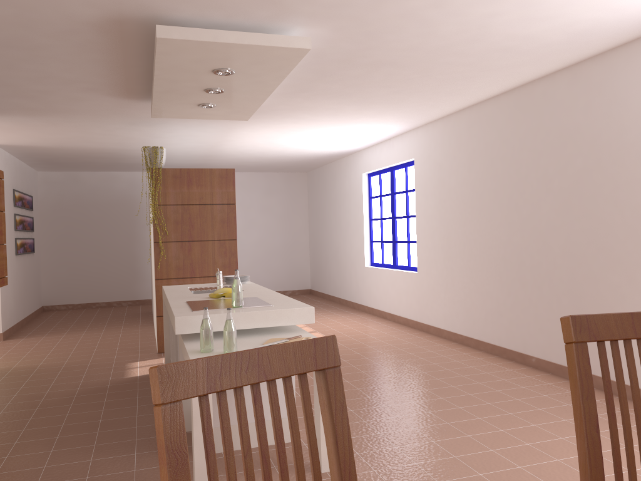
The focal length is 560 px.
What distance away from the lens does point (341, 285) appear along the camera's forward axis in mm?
9641

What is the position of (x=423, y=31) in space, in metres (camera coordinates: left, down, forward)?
(-0.65, -1.32, 3.50)

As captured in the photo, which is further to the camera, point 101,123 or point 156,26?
point 101,123

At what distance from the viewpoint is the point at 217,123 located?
20.2 feet

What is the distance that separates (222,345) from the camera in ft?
10.0

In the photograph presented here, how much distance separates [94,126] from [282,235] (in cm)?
551

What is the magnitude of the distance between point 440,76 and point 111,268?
773 centimetres

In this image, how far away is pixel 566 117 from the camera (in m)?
4.44

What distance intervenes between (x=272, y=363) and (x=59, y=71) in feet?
12.9

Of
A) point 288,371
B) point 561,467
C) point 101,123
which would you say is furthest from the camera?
point 101,123

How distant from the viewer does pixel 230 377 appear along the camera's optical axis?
868 millimetres

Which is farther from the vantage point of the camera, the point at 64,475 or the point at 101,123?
the point at 101,123

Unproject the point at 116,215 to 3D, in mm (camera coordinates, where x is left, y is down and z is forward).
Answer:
(3779, -470, 10295)

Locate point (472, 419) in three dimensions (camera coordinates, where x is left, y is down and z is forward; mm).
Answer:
(-995, 1166, 3623)

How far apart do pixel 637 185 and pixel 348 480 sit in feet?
12.0

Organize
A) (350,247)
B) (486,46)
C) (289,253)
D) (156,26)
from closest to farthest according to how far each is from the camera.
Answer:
1. (156,26)
2. (486,46)
3. (350,247)
4. (289,253)

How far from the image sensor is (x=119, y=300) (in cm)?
1031

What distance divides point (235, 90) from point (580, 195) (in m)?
2.80

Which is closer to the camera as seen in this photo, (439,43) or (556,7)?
(556,7)

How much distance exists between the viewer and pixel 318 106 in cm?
548

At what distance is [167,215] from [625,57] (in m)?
4.47

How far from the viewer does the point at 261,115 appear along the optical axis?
5.83 meters

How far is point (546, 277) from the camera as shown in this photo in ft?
15.5
